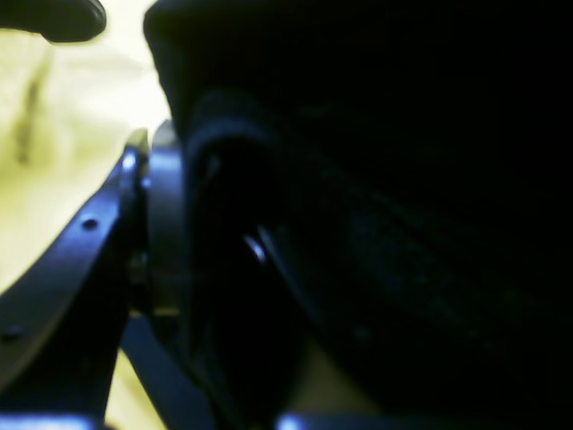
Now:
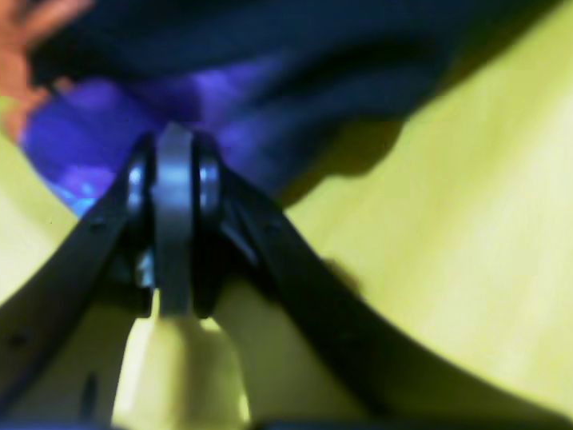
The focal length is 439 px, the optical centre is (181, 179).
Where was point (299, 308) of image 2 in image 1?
on the gripper
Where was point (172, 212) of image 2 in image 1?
moved
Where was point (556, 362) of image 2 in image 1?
out of view
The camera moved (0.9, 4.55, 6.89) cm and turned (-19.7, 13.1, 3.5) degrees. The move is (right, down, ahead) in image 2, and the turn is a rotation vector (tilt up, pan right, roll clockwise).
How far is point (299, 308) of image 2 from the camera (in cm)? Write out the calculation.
In image 1: it moves with the camera, so can't triangulate
Estimated depth: about 6.3 cm
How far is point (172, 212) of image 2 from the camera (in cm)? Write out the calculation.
In image 1: it moved, so can't triangulate
Estimated depth: about 9.2 cm
